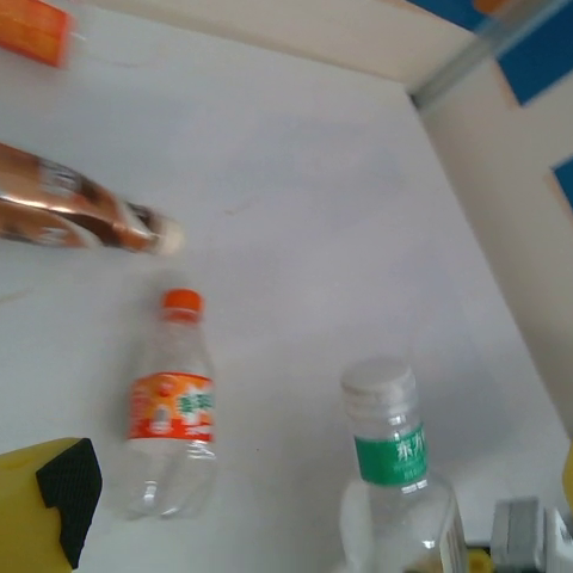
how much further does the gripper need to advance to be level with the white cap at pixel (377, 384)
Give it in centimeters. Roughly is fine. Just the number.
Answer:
13
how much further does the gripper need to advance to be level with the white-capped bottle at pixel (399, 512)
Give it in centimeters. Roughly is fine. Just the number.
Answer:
10
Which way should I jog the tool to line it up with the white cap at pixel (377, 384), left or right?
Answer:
right
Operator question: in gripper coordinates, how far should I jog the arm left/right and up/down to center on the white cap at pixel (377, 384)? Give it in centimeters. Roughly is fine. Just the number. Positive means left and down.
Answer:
(-3, 8)
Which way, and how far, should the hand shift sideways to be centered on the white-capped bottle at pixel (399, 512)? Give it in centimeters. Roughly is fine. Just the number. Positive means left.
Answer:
-4
